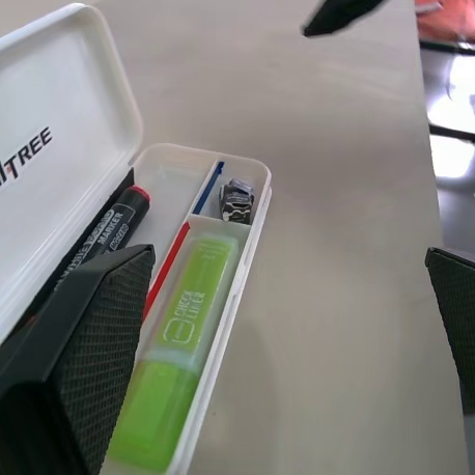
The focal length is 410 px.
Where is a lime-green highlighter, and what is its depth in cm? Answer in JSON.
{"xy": [167, 373], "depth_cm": 15.5}
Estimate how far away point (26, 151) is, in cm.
18.0
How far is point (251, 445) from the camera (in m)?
0.156
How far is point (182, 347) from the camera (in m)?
0.163
